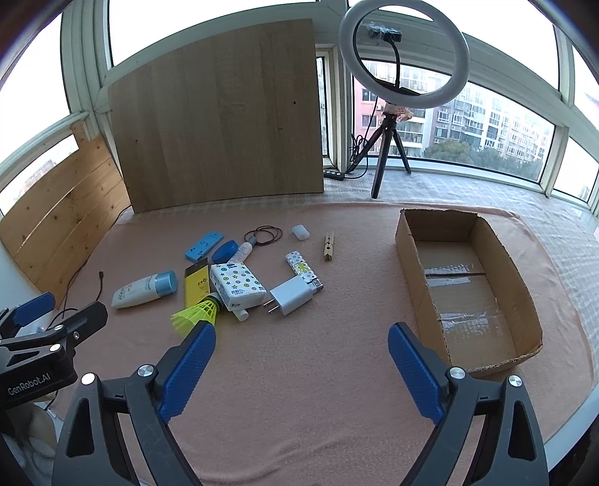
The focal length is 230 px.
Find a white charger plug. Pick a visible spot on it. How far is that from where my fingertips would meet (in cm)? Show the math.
Where the fingertips would meet: at (301, 326), depth ≈ 12.9 cm
White charger plug: at (294, 292), depth ≈ 28.5 cm
Ahead = object depth - fingertip depth = 28.5 - 12.9 = 15.6 cm
Right of the fingertips ≈ -0.8 cm
Down from the fingertips ≈ 0.1 cm
Total distance = √(ahead² + right² + down²) = √(15.6² + (-0.8)² + 0.1²) = 15.6 cm
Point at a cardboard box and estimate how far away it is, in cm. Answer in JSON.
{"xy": [475, 311], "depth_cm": 24.5}
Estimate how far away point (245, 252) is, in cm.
34.4
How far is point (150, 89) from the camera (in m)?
0.322
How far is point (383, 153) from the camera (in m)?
0.406
